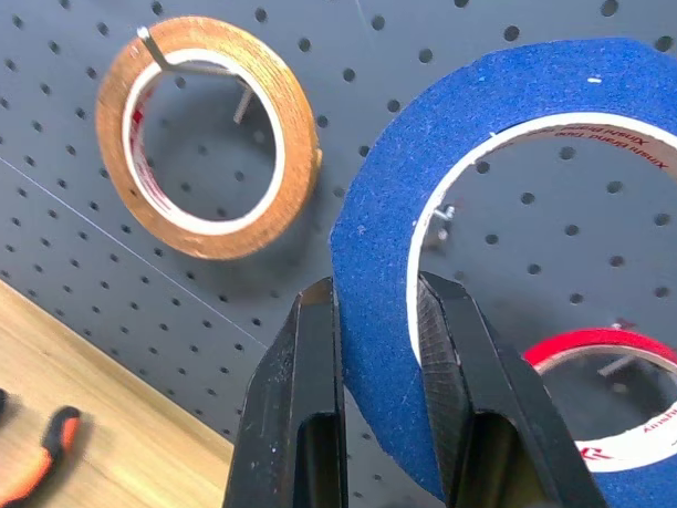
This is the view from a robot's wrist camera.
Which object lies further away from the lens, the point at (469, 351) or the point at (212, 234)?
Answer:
the point at (212, 234)
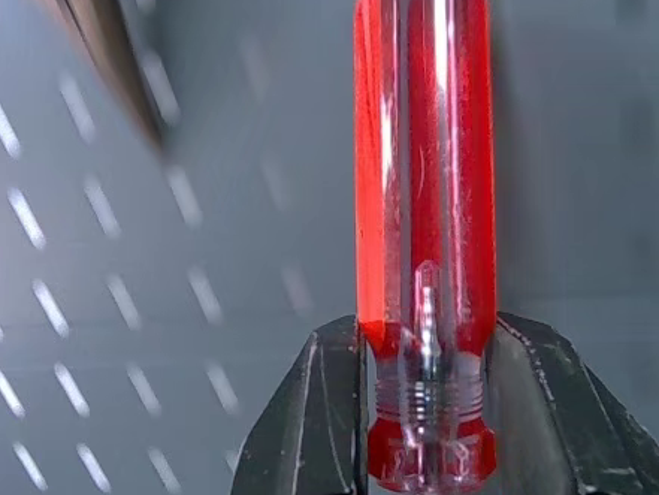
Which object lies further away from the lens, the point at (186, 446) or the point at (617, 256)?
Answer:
the point at (186, 446)
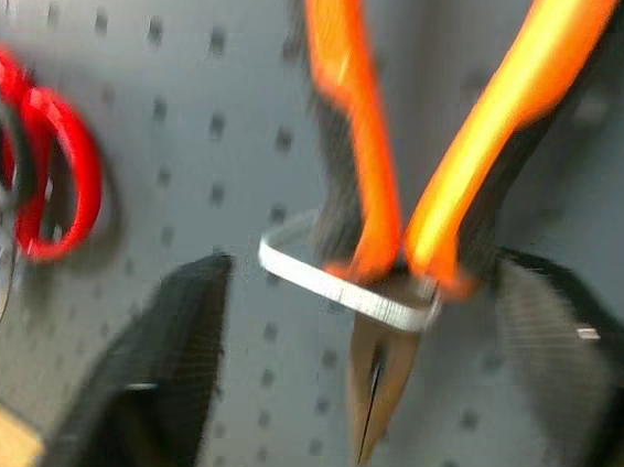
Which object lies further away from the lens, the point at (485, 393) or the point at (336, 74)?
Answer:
the point at (485, 393)
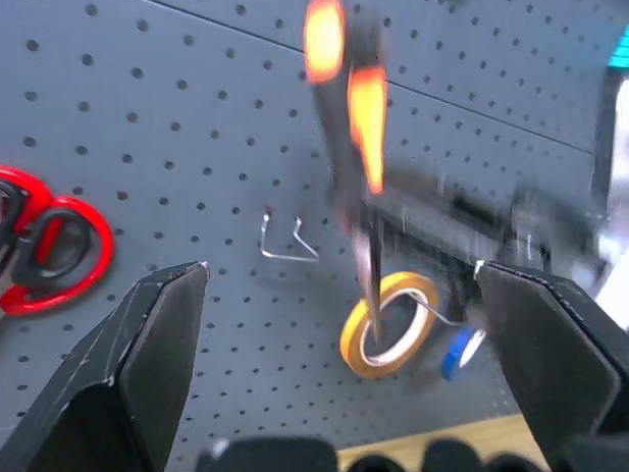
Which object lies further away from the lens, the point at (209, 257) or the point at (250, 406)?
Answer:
the point at (250, 406)
